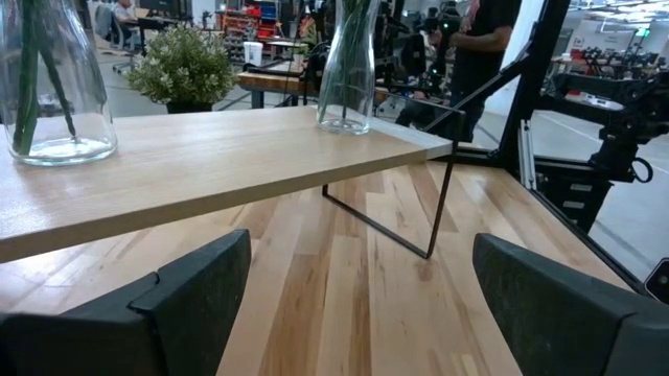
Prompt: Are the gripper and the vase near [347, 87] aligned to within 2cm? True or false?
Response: False.

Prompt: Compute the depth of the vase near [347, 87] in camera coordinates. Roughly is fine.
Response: 34cm.

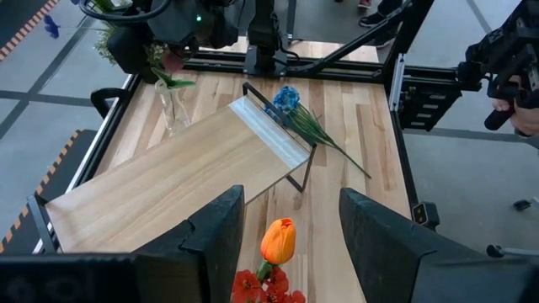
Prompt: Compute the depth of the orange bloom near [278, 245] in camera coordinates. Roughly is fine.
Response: 26cm.

